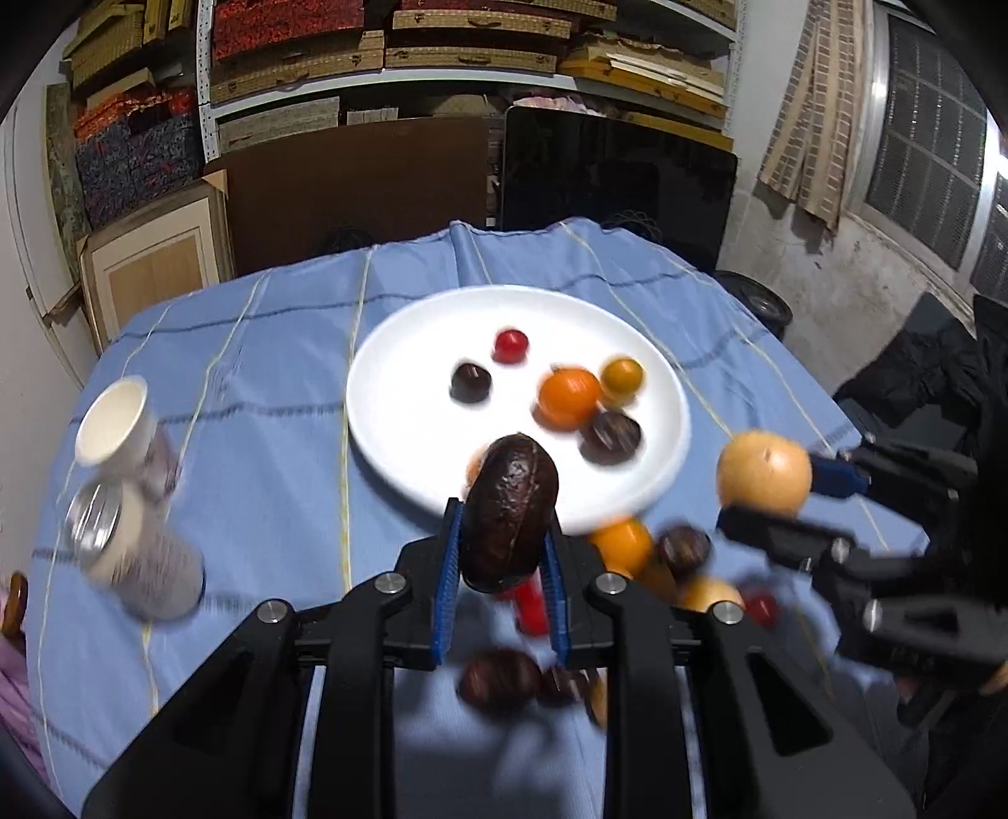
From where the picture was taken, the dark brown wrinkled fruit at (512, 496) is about 9.7 centimetres away.
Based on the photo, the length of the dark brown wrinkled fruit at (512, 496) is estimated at 4.7 centimetres.
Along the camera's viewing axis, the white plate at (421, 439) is 27.1 centimetres out.
